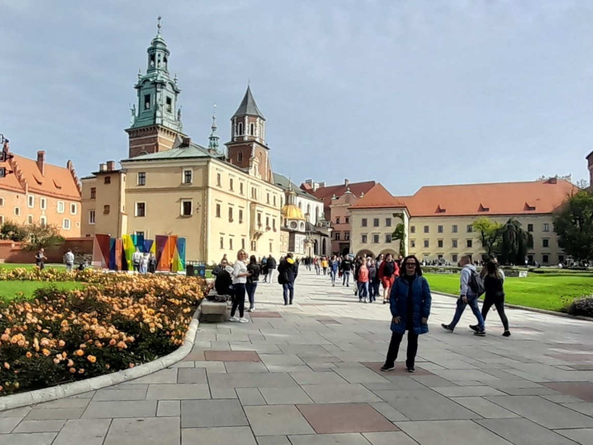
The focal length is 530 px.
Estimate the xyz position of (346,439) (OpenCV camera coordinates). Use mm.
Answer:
(424, 1925, 4782)

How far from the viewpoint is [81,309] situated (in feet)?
31.1

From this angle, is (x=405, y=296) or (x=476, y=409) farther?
(x=405, y=296)

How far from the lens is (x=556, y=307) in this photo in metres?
19.3

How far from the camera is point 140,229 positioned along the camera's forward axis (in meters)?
56.1

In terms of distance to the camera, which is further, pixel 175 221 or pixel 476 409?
pixel 175 221

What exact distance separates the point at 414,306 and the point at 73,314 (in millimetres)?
5304

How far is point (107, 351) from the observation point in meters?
6.74

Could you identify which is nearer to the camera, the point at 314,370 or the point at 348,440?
the point at 348,440

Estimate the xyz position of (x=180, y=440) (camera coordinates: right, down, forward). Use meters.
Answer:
(-1.01, 1.90, 4.50)

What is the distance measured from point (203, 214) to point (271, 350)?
47.7 m

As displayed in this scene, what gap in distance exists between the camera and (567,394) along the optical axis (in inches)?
272

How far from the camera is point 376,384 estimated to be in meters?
6.92

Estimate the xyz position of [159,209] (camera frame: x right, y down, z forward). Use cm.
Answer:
(-1505, -138, 5607)

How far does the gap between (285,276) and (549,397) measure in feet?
36.9

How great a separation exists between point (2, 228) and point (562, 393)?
6956 cm

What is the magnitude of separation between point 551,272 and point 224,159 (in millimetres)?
39651

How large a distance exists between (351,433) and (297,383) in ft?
6.31

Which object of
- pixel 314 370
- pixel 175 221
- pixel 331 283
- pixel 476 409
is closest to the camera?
pixel 476 409

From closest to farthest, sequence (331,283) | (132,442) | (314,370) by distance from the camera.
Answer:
(132,442)
(314,370)
(331,283)

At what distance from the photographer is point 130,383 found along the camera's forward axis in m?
6.32

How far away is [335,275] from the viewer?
37289 millimetres

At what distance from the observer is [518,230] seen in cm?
8375
